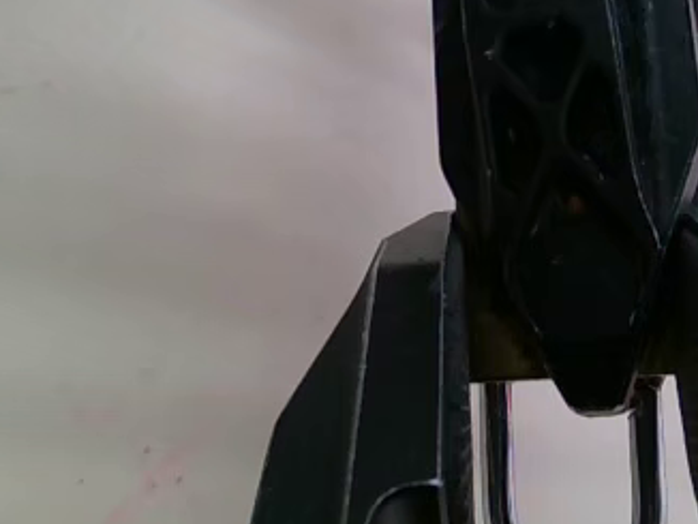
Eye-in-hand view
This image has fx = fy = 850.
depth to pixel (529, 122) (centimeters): 8.6
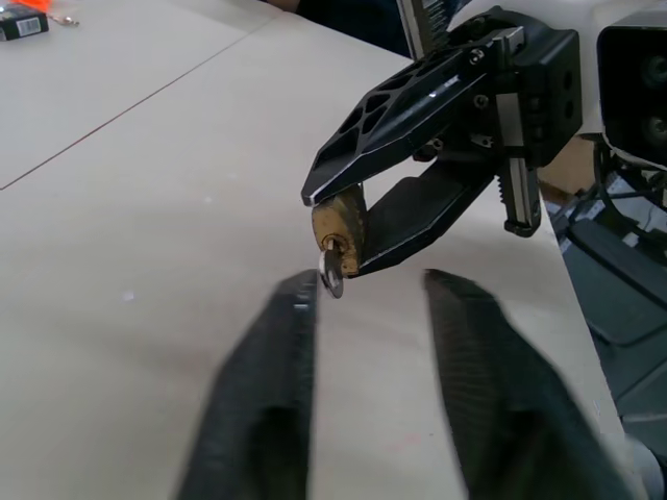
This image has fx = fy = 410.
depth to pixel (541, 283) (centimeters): 29.6
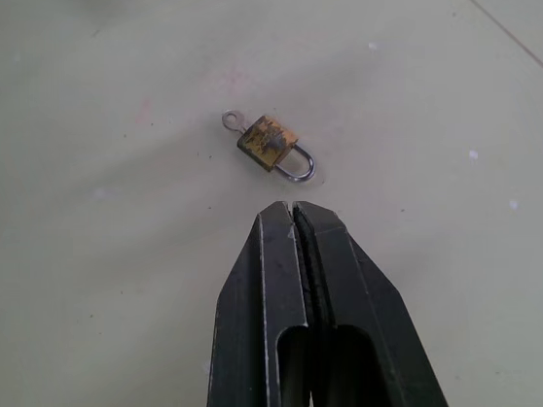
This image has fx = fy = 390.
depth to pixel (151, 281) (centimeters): 16.5
